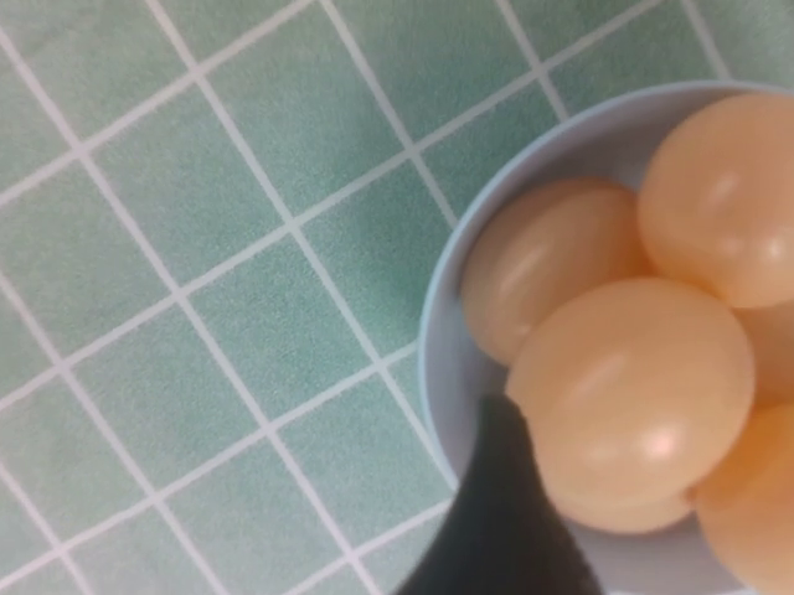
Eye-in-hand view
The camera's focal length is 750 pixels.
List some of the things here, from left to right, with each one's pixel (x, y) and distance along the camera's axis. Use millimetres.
orange egg: [557, 242], 172 mm
light blue bowl: [617, 139], 180 mm
orange egg: [630, 392], 140 mm
orange egg: [645, 518], 184 mm
orange egg: [716, 203], 141 mm
orange egg: [744, 508], 155 mm
orange egg: [771, 331], 166 mm

